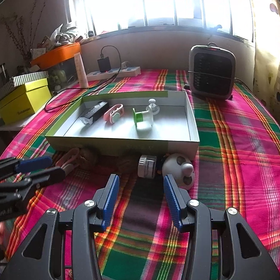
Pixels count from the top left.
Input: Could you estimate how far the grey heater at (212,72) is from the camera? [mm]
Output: 243 mm
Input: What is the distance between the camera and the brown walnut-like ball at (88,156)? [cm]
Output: 16.6 cm
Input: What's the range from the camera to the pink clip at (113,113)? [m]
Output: 0.240 m
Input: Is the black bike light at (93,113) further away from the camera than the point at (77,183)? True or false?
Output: true
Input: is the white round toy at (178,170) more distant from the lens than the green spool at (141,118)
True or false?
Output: false
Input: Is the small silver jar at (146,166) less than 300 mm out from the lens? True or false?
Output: true
